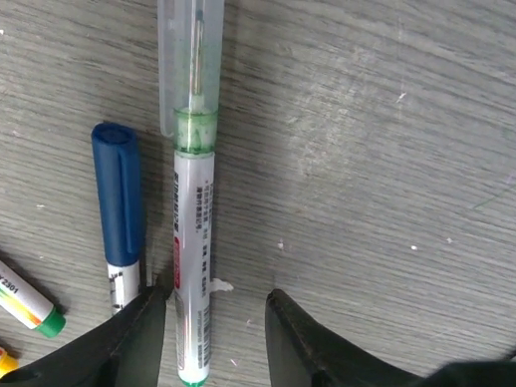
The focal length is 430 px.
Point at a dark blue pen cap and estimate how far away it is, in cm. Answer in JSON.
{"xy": [113, 140], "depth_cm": 11.5}
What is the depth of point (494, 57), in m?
0.113
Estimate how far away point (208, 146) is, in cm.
11.7
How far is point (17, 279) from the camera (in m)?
0.141
